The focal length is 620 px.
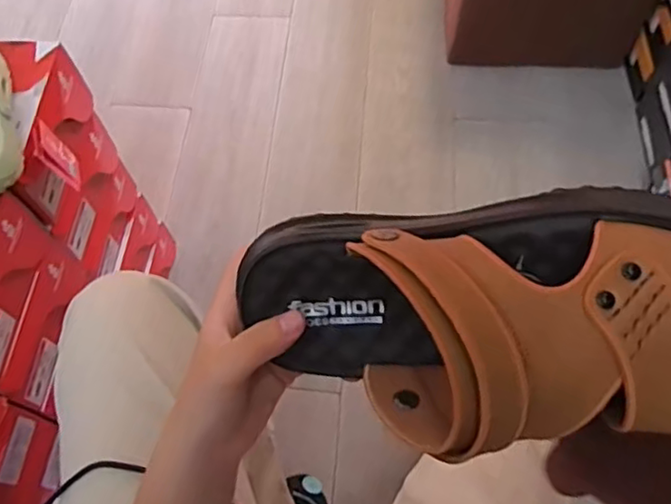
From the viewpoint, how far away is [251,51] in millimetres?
1532

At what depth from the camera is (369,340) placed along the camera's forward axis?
324 millimetres

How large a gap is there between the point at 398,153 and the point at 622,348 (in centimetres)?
116.0

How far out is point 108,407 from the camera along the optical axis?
1.914ft

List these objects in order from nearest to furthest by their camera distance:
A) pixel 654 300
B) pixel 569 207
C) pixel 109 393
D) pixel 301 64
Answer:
1. pixel 654 300
2. pixel 569 207
3. pixel 109 393
4. pixel 301 64

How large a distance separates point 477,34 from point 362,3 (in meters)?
0.341

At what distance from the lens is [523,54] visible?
1431 mm

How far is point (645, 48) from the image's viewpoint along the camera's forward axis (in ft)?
4.585

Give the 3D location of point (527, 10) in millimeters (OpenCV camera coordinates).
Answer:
(400, -511, 1317)

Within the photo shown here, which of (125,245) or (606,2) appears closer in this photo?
(125,245)

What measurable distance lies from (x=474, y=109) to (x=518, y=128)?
10.7 centimetres

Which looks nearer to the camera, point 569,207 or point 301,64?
point 569,207

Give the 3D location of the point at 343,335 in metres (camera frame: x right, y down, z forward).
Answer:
(0.003, 0.043, 0.327)

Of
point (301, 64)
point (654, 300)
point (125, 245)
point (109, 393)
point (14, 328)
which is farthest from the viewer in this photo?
point (301, 64)

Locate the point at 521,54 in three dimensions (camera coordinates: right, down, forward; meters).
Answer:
(0.420, -0.453, 1.428)

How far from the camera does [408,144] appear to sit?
139.2cm

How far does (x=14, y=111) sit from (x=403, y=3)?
1.122 m

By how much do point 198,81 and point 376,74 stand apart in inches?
17.40

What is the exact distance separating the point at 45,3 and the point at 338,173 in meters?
0.978

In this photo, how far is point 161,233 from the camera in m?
1.184

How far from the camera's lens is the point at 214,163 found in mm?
1298

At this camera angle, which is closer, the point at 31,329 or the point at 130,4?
the point at 31,329

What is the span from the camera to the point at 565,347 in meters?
0.251
